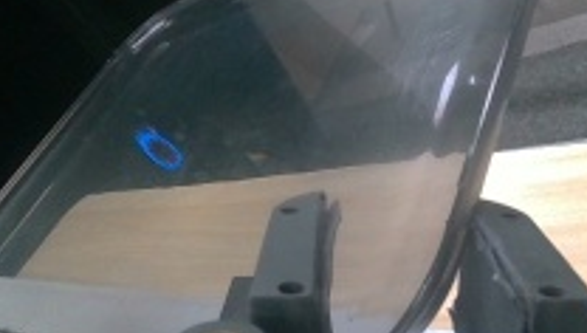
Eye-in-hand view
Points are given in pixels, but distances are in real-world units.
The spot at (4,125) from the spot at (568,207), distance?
134.9 centimeters.
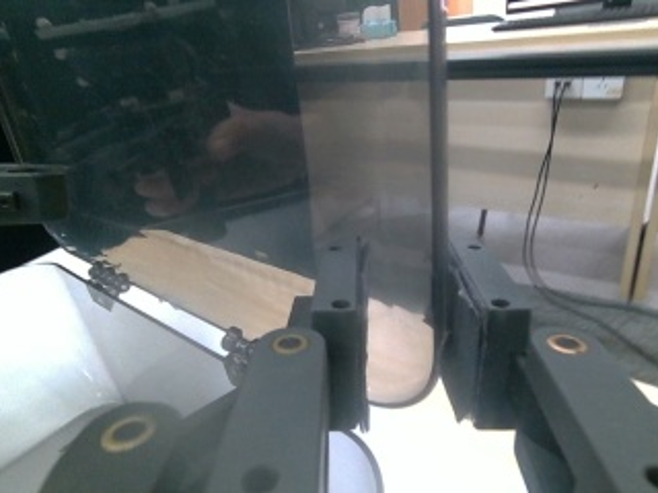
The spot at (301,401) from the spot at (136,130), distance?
16.2 centimeters.
